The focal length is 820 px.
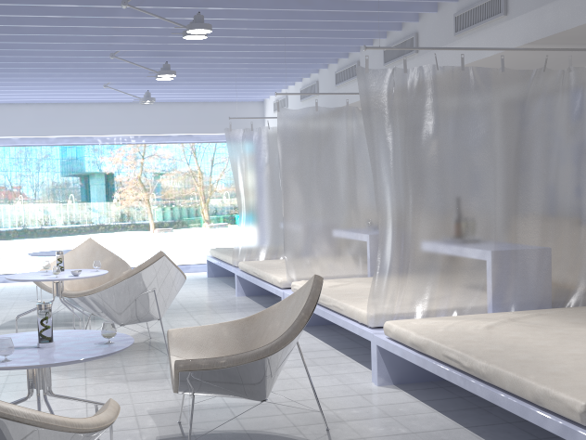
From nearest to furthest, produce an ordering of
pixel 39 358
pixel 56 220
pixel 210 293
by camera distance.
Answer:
pixel 39 358 → pixel 210 293 → pixel 56 220

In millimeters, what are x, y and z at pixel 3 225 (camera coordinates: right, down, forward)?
(-4556, 81, 12832)

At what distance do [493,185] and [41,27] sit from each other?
3785mm

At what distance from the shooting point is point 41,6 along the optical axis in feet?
19.2

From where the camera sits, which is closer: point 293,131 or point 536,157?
point 536,157

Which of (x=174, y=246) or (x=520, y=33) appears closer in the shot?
(x=520, y=33)

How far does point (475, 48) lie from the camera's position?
4.96 metres

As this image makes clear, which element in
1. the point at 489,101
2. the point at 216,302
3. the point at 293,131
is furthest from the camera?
the point at 216,302

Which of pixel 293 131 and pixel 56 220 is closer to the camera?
pixel 293 131

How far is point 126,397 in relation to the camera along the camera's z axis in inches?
185

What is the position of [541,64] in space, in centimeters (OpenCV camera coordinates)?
(177, -111, 596)

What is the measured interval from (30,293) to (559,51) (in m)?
7.00

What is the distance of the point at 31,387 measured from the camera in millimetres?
3475

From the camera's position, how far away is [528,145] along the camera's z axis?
16.7 ft

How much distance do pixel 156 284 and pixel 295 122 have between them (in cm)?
192

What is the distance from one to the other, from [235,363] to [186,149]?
1037 cm

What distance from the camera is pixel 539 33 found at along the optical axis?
16.1 feet

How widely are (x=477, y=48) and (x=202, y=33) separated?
184 centimetres

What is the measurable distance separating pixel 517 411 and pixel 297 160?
4.02m

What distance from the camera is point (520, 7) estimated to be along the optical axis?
509 centimetres

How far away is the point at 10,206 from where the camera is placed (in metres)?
12.9

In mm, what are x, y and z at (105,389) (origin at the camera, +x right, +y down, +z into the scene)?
(-1134, 1022, 4916)

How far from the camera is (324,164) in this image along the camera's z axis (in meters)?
7.07
